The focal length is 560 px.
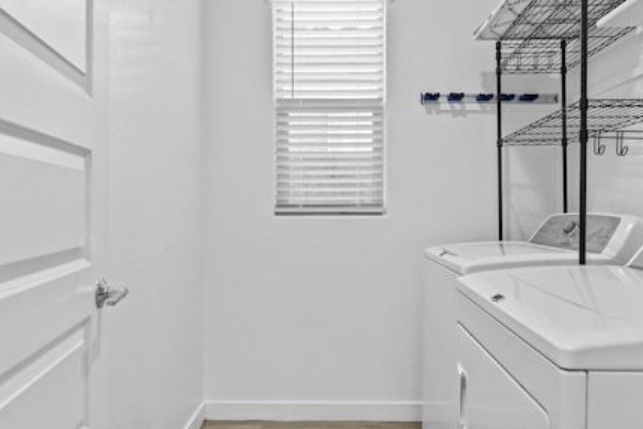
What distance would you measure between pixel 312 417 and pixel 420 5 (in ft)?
6.78

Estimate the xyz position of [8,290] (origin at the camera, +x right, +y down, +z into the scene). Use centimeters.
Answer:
(-41, 10, 75)

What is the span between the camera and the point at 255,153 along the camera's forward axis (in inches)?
107

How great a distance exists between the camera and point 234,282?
108 inches

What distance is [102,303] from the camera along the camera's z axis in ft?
3.59

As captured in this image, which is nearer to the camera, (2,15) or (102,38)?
(2,15)

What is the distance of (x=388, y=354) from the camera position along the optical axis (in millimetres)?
2705

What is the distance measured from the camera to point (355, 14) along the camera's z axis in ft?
8.85

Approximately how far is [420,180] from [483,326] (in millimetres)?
1509

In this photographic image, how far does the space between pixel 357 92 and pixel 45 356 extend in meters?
2.11

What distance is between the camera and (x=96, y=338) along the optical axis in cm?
109

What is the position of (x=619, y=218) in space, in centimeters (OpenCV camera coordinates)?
(104, 1, 191)

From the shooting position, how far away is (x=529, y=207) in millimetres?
2668

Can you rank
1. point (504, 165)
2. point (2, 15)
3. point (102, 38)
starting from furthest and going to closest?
1. point (504, 165)
2. point (102, 38)
3. point (2, 15)

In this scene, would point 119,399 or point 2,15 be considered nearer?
point 2,15

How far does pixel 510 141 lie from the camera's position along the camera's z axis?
254 centimetres

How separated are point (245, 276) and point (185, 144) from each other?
736mm

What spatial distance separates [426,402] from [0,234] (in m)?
1.98

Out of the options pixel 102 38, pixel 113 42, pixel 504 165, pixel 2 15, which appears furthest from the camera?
pixel 504 165

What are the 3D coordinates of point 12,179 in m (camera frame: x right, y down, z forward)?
(-0.41, -0.05, 0.75)

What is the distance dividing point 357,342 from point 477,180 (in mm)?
982

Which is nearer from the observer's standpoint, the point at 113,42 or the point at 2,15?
the point at 2,15

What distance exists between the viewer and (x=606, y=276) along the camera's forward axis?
128cm
